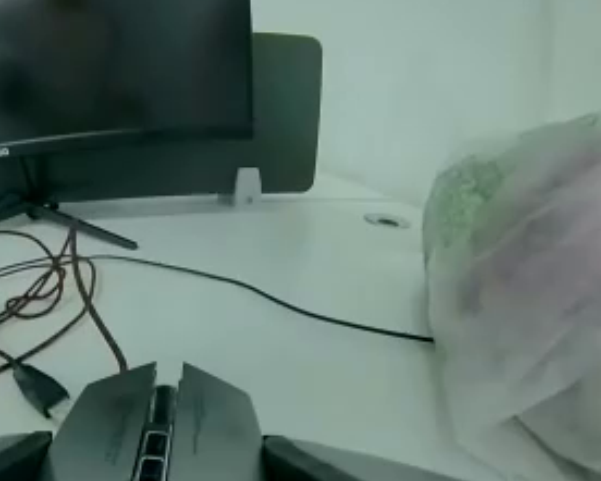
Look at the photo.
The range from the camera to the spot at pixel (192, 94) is 350 millimetres.
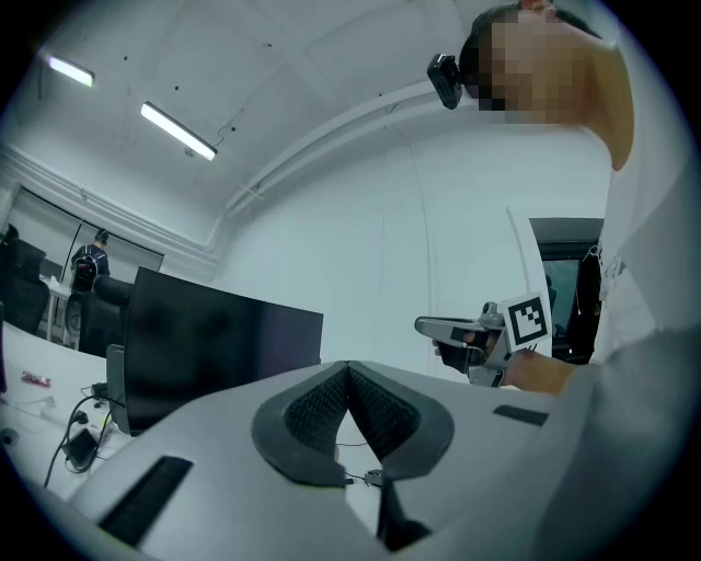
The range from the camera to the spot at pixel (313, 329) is 620 millimetres.
